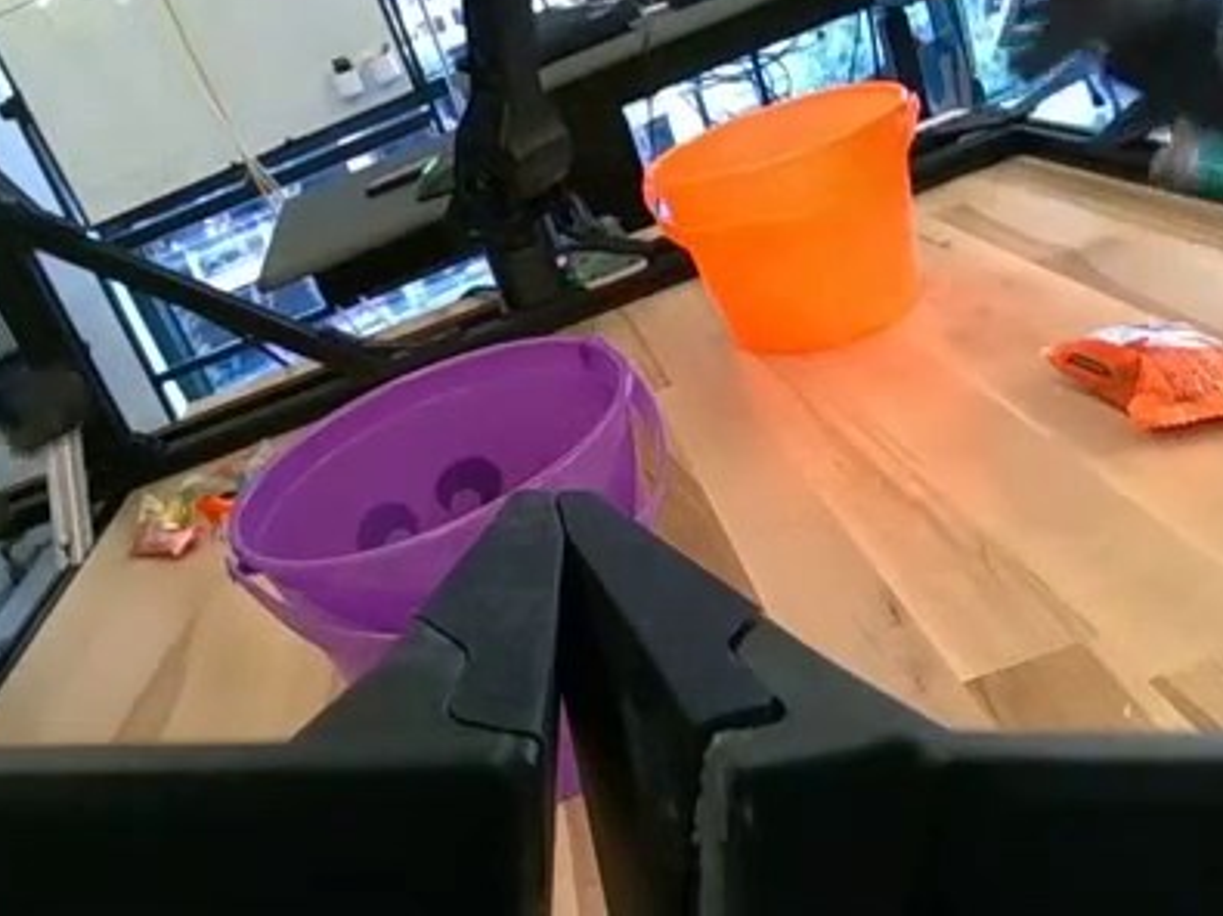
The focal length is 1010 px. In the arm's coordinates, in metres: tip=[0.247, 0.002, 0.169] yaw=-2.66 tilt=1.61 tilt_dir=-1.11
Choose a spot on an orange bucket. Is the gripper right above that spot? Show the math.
Orange bucket: pixel (775, 193)
Spot straight below the gripper: below the picture
Offset right in the picture ≈ 0.122 m
Offset up in the picture ≈ 0.419 m
Picture right, in the arm's axes = (cos(yaw), sin(yaw)) = (cos(-2.66), sin(-2.66)) = (-0.886, -0.463)
Picture up, in the arm's axes = (-sin(yaw), cos(yaw)) = (0.463, -0.886)
Move = offset right × picture right + offset up × picture up = 0.122 × (-0.886, -0.463) + 0.419 × (0.463, -0.886) = (0.086, -0.428) m
Goal = tip + move = (0.247, 0.002) + (0.086, -0.428) = (0.333, -0.426) m
Length of the move = √(0.086² + (-0.428)²) = 0.437 m
Lined up (within 0.02 m)? 0.437 ≥ 0.02, so no
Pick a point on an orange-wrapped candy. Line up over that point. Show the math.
Orange-wrapped candy: pixel (1153, 369)
Spot straight below the gripper: below the picture
Offset right in the picture ≈ 0.208 m
Offset up in the picture ≈ 0.269 m
Picture right, in the arm's axes = (cos(yaw), sin(yaw)) = (cos(-2.66), sin(-2.66)) = (-0.886, -0.463)
Picture up, in the arm's axes = (-sin(yaw), cos(yaw)) = (0.463, -0.886)
Move = offset right × picture right + offset up × picture up = 0.208 × (-0.886, -0.463) + 0.269 × (0.463, -0.886) = (-0.060, -0.335) m
Goal = tip + move = (0.247, 0.002) + (-0.060, -0.335) = (0.187, -0.333) m
Length of the move = √((-0.060)² + (-0.335)²) = 0.340 m
Lined up to begin with (within 0.02 m)? 0.340 ≥ 0.02, so no
